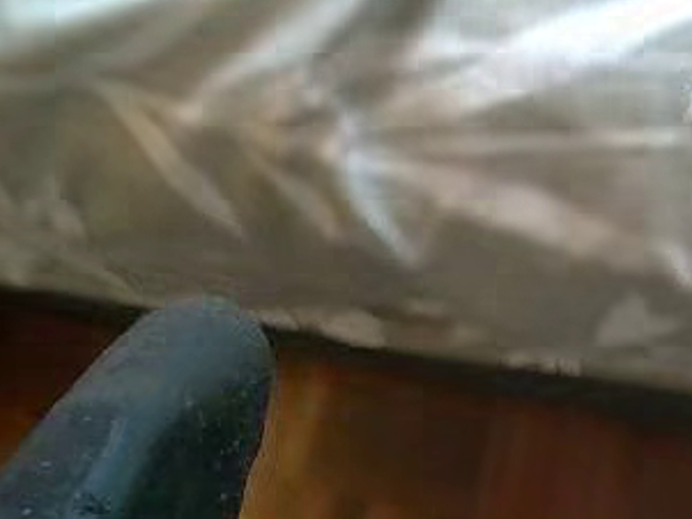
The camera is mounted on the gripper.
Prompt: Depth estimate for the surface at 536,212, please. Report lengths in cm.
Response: 29.3cm from the camera.

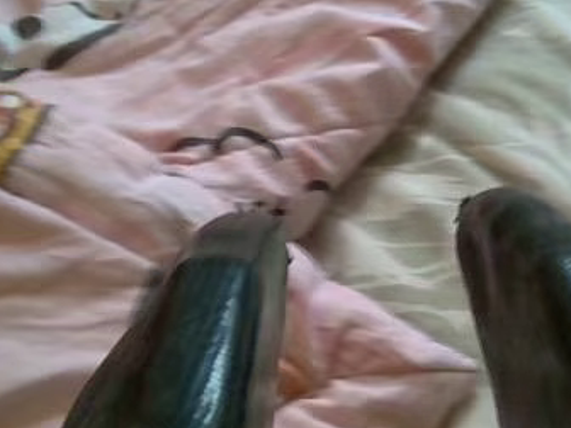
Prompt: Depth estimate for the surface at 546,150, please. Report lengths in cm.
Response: 34.9cm from the camera.

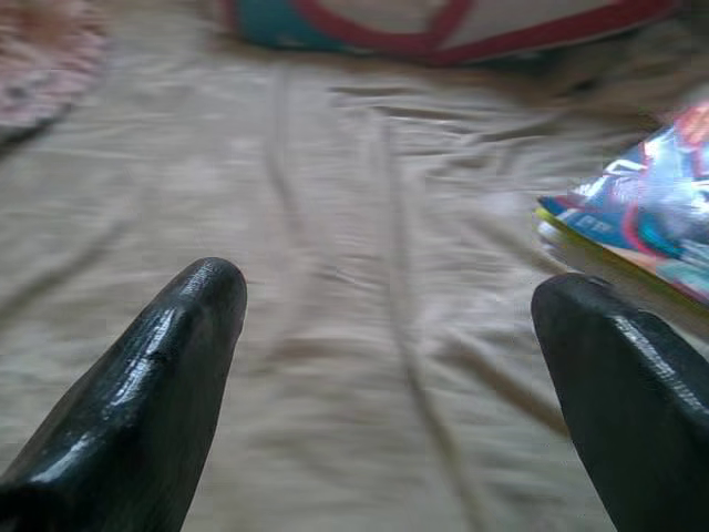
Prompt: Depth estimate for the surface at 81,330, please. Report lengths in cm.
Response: 38.7cm from the camera.

